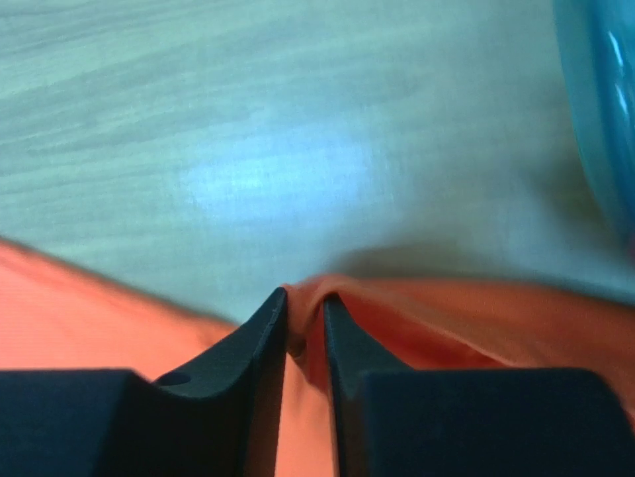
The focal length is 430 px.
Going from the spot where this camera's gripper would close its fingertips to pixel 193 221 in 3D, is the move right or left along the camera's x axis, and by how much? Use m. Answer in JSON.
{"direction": "left", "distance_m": 0.053}

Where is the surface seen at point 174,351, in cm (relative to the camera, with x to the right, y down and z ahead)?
(-7.2, 5.7, 21.8)

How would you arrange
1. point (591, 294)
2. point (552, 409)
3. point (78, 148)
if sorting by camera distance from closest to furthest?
point (552, 409) → point (591, 294) → point (78, 148)

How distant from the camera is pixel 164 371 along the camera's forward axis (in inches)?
8.81

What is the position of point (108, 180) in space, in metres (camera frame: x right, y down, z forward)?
(-0.102, -0.028, 0.211)

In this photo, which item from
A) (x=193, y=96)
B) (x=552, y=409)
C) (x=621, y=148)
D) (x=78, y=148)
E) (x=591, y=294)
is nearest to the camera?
(x=552, y=409)

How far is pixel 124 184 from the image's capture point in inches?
8.19

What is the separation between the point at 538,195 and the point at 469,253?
0.102 ft

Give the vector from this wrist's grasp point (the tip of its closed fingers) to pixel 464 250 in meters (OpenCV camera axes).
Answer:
(0.059, -0.017, 0.013)

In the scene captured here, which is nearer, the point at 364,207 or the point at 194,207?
the point at 364,207

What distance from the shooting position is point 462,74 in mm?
150

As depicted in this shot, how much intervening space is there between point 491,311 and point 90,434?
0.151 meters

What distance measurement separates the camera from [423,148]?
0.523 feet

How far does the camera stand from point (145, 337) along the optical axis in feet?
0.733

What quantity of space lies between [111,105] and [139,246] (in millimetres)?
67

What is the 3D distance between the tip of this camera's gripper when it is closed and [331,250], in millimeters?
36

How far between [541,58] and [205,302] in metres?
0.170

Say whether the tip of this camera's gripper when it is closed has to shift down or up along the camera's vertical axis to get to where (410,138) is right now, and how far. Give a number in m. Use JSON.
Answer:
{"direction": "up", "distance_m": 0.058}

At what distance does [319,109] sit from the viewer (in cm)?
16.9

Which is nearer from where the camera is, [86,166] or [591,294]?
[591,294]

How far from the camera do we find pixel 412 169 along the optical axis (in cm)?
16.2

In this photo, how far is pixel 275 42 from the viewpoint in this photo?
169mm

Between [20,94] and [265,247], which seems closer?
[265,247]

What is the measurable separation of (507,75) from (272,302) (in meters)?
0.109

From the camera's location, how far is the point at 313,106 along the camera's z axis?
17.0 centimetres

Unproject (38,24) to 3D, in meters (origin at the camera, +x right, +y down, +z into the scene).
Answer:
(-0.133, -0.101, 0.204)

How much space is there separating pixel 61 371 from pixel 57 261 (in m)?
0.234
